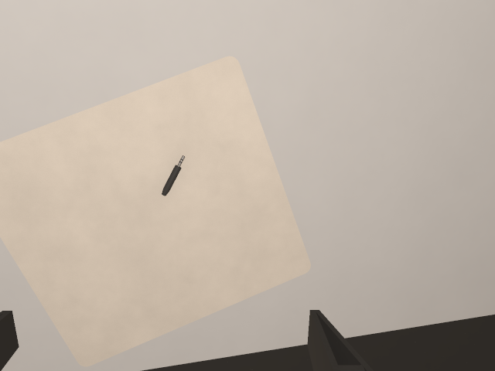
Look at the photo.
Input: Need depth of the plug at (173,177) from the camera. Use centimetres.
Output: It's about 40.0 centimetres away.
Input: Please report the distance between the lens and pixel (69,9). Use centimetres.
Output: Somewhere near 35.4 centimetres.
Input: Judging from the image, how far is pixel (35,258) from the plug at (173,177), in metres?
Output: They're about 0.185 metres apart.
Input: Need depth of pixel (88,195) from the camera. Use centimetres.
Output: It's 39.7 centimetres away.
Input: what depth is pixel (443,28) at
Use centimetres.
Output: 42.0 centimetres from the camera.
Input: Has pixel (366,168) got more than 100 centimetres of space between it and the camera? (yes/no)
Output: no
